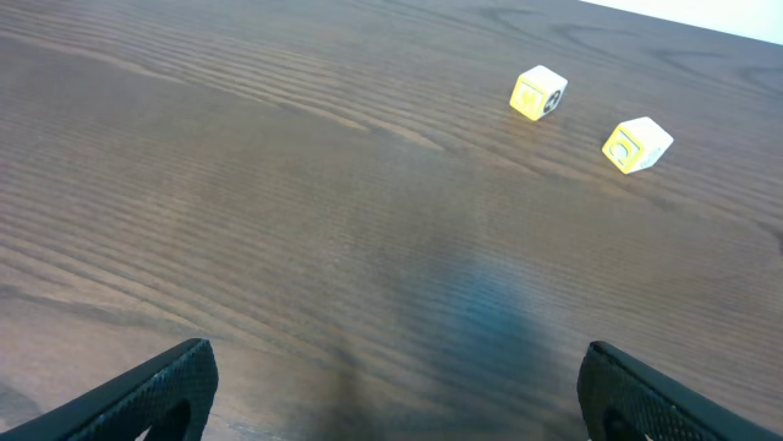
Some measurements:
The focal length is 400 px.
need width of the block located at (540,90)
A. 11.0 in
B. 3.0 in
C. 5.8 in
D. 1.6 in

D

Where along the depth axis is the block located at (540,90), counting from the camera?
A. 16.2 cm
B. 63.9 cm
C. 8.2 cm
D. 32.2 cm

D

